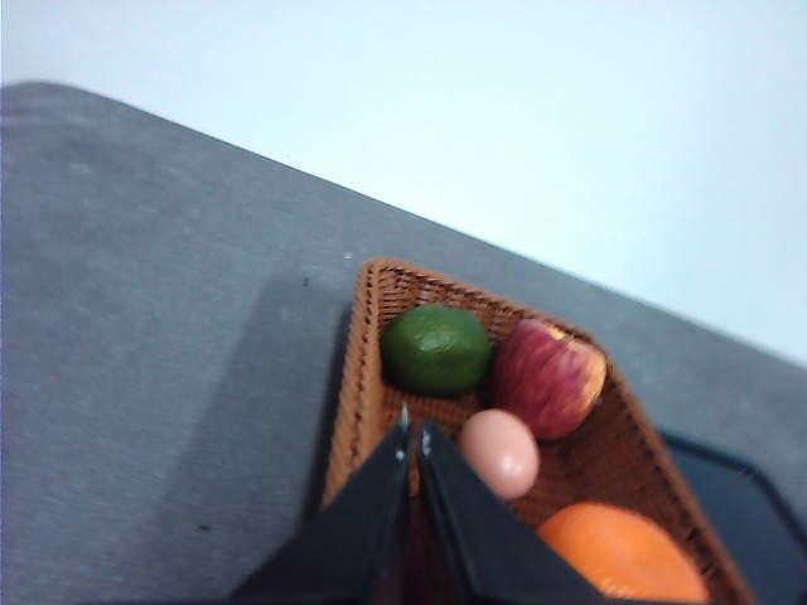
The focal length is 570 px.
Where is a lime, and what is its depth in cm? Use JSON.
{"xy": [438, 349], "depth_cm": 35.2}
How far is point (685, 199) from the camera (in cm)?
74.8
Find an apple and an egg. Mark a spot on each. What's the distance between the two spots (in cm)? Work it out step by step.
Apple: pixel (546, 377), depth ≈ 35.5 cm
Egg: pixel (498, 454), depth ≈ 30.0 cm
Gap in the image plane ≈ 5.0 cm
Depth gap = 35.5 - 30.0 = 5.5 cm
Total distance = √(gap in the image plane² + depth gap²) = √(5.0² + 5.5²) = 7.4 cm
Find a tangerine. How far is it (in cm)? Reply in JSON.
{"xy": [623, 555], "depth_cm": 23.5}
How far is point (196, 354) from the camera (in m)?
0.345
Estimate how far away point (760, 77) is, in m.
0.674
